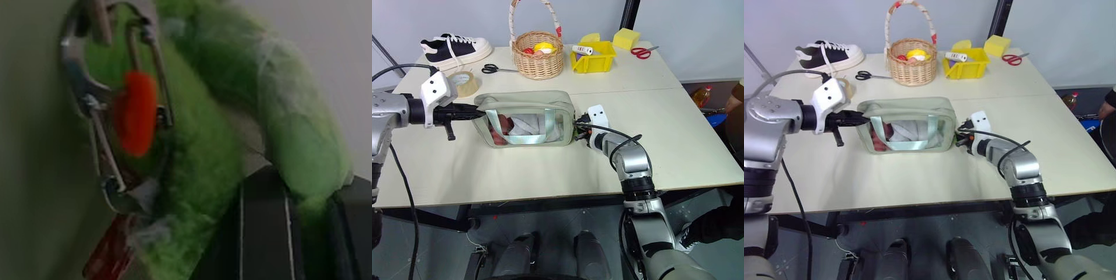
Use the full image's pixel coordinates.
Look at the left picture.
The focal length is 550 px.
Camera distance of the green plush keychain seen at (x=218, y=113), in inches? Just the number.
3.5
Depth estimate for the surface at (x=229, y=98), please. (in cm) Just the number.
9.2
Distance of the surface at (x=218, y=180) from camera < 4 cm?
nope
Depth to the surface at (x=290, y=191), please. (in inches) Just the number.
3.1
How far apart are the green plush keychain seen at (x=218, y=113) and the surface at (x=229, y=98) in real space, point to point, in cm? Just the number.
0.5
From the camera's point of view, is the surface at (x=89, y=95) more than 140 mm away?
nope
